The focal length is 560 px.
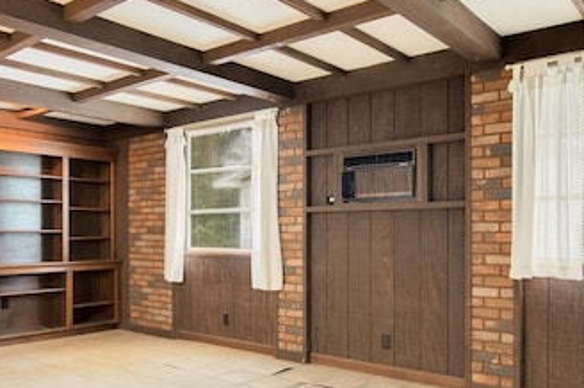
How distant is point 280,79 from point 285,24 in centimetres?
140

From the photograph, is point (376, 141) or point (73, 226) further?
point (73, 226)

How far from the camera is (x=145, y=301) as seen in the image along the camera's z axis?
6.86 meters

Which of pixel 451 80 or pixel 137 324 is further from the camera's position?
pixel 137 324

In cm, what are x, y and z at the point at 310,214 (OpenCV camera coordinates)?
(17, 21, 536)

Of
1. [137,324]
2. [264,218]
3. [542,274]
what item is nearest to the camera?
[542,274]

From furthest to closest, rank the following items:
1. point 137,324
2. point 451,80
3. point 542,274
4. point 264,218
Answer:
point 137,324 → point 264,218 → point 451,80 → point 542,274

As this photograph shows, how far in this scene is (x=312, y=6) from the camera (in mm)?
3552

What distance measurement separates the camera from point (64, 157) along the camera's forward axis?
6755mm

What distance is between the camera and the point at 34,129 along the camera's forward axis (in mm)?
6548

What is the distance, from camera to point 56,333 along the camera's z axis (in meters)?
6.42

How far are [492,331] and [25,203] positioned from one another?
5.36m

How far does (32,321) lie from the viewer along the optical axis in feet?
21.6

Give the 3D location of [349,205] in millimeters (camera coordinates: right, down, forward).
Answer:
(516, 116, 5077)

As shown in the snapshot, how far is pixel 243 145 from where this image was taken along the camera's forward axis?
6.02 meters

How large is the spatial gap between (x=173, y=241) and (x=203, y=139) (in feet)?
3.98

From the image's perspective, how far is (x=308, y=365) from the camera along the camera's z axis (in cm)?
515

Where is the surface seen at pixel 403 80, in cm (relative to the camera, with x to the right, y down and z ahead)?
(90, -91, 470)

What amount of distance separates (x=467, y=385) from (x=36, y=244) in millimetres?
5166

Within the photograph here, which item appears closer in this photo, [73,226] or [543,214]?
[543,214]

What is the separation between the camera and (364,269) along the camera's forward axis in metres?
4.96

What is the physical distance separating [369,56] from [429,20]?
123 cm

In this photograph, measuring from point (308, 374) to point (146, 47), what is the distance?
2.98 meters
